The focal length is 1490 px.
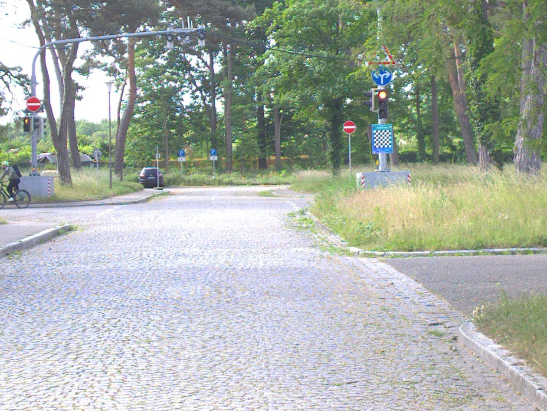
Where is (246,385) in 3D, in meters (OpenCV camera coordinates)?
(-0.18, 1.22, 10.17)

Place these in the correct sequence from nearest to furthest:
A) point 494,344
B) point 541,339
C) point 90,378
point 90,378 < point 541,339 < point 494,344

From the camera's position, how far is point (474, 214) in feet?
92.4

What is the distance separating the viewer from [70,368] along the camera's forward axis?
11103 mm

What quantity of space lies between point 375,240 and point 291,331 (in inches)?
519

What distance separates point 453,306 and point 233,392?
6.62m

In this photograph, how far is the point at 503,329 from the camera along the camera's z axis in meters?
12.6

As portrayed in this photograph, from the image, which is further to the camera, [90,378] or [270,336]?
[270,336]

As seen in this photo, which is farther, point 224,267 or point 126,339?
point 224,267

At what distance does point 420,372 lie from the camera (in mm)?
10859

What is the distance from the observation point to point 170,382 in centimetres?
1023

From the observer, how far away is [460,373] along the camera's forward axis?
35.9 ft

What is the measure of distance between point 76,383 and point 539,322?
3.92m

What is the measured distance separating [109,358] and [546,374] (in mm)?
3388

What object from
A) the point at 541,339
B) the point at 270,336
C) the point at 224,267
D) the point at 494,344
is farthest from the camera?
the point at 224,267

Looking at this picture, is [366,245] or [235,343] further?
[366,245]

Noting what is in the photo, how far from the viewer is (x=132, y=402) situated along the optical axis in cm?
946

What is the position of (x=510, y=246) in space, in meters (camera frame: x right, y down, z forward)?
(3.83, 0.66, 24.13)

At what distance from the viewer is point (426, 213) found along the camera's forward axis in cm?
2799

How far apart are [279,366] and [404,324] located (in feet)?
10.6

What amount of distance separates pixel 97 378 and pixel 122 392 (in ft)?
2.80

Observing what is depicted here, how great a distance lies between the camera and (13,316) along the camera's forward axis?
14.9m

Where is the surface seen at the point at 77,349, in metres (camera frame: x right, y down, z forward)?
(-1.59, 1.15, 12.02)
